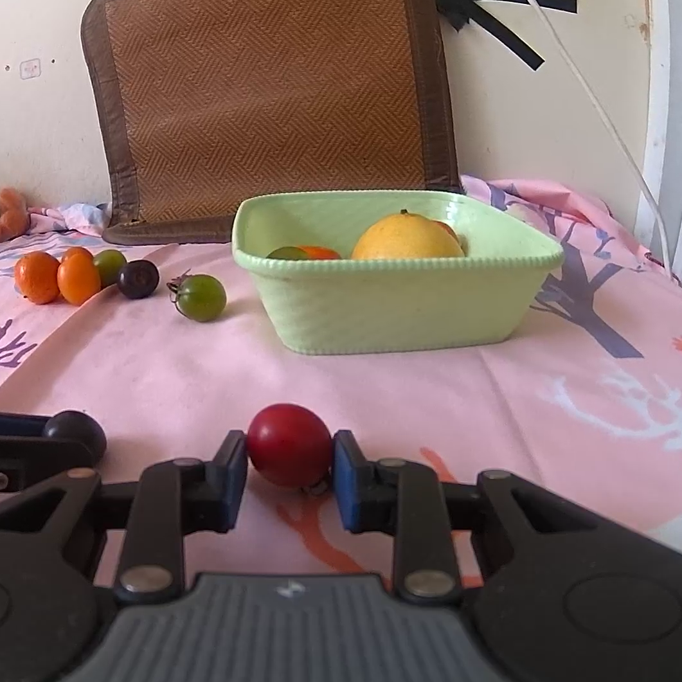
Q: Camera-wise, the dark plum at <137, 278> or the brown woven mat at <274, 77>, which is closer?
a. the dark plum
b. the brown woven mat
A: a
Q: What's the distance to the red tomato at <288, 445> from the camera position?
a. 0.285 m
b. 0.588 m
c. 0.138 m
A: c
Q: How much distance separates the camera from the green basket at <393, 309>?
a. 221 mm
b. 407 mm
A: a
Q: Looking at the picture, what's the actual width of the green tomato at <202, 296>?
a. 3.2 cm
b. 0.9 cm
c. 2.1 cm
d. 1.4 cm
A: a
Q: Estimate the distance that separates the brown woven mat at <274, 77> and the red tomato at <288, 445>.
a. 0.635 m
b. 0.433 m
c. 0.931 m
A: b
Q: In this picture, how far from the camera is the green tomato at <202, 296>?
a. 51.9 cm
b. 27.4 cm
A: b
